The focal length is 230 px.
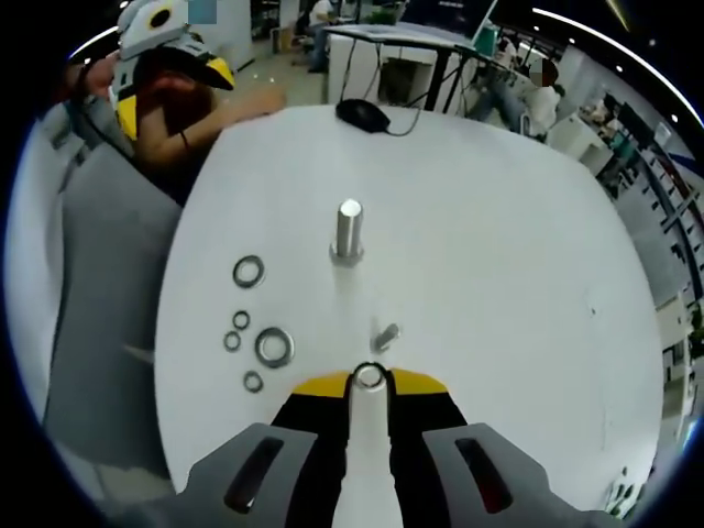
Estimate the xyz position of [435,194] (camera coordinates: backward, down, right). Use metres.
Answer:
(-0.287, -0.098, 0.098)

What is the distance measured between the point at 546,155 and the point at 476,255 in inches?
20.95

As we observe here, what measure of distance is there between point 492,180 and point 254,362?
41.0cm

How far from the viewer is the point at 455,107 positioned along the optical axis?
1647 mm

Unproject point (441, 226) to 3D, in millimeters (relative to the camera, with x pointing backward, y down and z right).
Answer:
(-262, -50, 95)

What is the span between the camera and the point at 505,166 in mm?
355

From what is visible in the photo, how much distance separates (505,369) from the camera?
0.620ft

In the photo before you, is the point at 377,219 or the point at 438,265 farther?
the point at 377,219

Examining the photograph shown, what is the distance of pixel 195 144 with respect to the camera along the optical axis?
0.323 m

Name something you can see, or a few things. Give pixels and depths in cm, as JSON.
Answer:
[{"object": "large bolt", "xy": [348, 237], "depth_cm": 19.3}, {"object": "small bolt", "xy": [386, 334], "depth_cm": 15.5}]

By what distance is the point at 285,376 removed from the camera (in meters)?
0.174

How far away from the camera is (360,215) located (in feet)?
0.574

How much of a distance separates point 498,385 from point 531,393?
2.11 inches

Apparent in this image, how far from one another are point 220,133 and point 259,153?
14.5 centimetres

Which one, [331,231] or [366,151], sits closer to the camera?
[331,231]

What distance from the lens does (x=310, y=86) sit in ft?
7.463

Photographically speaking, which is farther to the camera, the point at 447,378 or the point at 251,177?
the point at 251,177

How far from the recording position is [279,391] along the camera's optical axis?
16.7cm
